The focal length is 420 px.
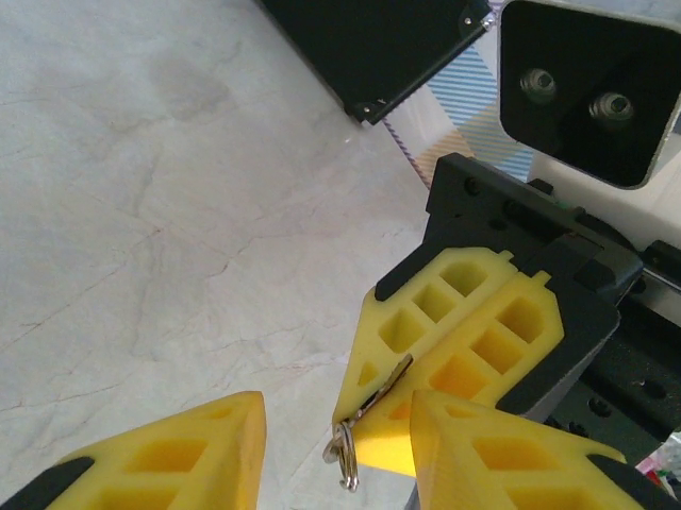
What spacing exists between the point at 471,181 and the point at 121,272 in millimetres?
212

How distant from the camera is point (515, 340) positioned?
0.101m

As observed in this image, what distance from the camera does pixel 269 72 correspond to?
490 millimetres

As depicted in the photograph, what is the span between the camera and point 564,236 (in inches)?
4.52

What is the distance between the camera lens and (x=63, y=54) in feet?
0.967

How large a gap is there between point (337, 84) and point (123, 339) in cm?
44.7

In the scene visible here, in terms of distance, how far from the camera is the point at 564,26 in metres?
0.090

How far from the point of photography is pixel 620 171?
102 mm

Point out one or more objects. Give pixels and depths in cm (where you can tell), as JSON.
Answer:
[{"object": "key", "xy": [388, 385], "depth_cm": 9.9}, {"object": "ring", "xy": [343, 455]}]

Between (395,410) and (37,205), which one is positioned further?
(37,205)

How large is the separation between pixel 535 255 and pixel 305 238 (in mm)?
295

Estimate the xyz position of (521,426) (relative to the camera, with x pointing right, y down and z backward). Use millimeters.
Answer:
(33, 30, -72)

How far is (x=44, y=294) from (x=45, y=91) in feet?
0.473

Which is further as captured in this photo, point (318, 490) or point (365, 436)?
point (318, 490)

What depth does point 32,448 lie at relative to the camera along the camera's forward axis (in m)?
0.186

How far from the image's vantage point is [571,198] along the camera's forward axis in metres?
0.136

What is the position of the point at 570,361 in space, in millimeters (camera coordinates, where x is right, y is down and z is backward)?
(54, 24, -95)

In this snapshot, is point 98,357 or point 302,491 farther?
point 302,491
